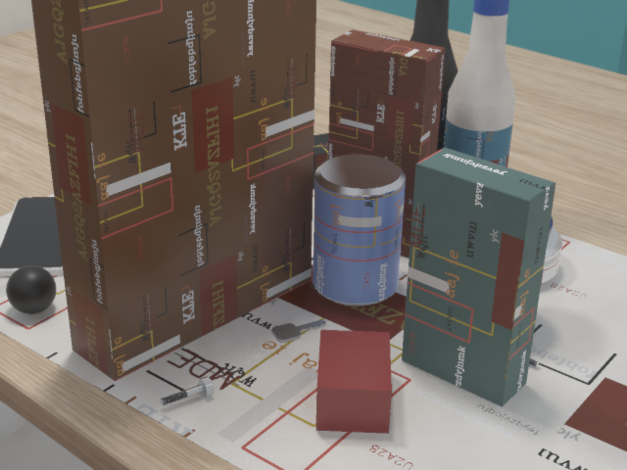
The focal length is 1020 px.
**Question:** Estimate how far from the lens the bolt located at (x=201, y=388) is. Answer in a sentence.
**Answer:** The bolt located at (x=201, y=388) is at a depth of 73.9 cm.

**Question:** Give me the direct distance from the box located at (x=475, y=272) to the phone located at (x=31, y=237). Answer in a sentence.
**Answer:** Between the box located at (x=475, y=272) and the phone located at (x=31, y=237), the distance is 43.3 cm.

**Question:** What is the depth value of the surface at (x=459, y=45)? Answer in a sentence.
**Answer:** Measured from the camera, the surface at (x=459, y=45) is 146.7 cm away.

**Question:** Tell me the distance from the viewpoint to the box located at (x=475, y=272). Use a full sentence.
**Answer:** The distance from the camera to the box located at (x=475, y=272) comes out to 70.9 cm.

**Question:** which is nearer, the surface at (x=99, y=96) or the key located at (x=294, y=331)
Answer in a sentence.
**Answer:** Between the surface at (x=99, y=96) and the key located at (x=294, y=331), the one closer to the camera is the surface at (x=99, y=96).

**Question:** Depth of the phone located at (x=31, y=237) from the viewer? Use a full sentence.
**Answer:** The distance from the camera to the phone located at (x=31, y=237) comes out to 93.2 cm.

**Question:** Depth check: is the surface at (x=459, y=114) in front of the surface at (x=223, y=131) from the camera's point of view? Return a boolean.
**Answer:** False

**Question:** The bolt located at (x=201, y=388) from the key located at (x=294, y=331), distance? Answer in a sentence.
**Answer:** The distance of the bolt located at (x=201, y=388) from the key located at (x=294, y=331) is about 10.7 cm.

